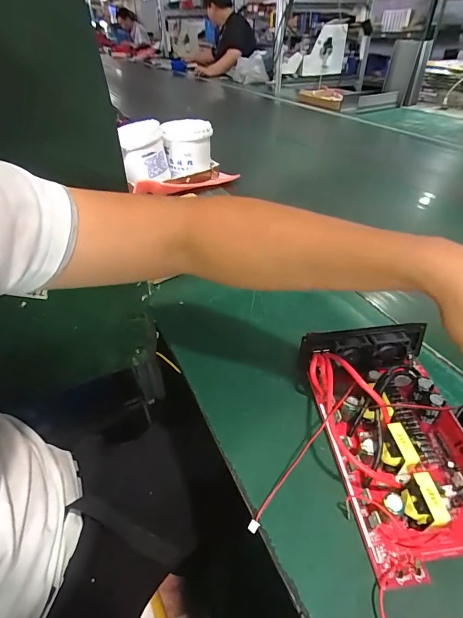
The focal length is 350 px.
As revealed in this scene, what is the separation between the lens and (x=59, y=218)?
258 millimetres

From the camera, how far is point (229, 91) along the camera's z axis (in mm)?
2290

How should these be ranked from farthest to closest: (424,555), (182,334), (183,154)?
(183,154) → (182,334) → (424,555)

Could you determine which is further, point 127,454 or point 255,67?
point 255,67

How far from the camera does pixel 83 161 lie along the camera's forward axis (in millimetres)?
418

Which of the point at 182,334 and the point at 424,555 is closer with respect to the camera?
the point at 424,555

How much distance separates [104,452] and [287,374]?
32.8 cm

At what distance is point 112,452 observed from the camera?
0.543 metres

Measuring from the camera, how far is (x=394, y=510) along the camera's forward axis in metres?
0.271

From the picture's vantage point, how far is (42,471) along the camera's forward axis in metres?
0.383

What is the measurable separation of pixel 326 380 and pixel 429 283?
0.509 feet

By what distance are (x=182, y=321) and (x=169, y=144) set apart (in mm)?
507

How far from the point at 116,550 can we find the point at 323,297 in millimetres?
423

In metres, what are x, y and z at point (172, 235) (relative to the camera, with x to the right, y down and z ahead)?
(-0.053, -0.066, 0.316)

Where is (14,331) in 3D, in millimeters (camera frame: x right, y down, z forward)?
(-284, 30, 460)

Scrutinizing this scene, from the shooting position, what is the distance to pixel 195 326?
0.487 m

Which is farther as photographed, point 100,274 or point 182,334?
point 182,334

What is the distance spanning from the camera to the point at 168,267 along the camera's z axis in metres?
0.330

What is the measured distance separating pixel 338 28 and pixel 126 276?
2687mm

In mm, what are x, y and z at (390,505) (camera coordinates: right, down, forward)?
(124, 152, 273)

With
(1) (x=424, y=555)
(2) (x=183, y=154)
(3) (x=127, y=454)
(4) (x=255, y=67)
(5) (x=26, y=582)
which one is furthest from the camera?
(4) (x=255, y=67)

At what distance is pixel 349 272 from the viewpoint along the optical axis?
28.5cm

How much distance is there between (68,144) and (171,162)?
1.521 ft
